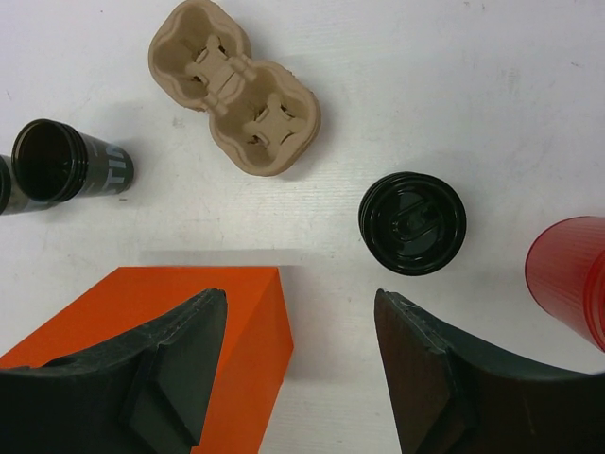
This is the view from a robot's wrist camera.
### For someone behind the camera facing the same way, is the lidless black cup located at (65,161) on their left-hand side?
yes

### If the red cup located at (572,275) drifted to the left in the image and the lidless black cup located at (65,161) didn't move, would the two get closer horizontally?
yes

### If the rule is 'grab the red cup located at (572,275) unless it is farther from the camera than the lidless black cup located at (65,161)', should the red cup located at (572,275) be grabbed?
yes

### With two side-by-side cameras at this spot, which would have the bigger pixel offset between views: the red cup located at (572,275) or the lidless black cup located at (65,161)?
the red cup

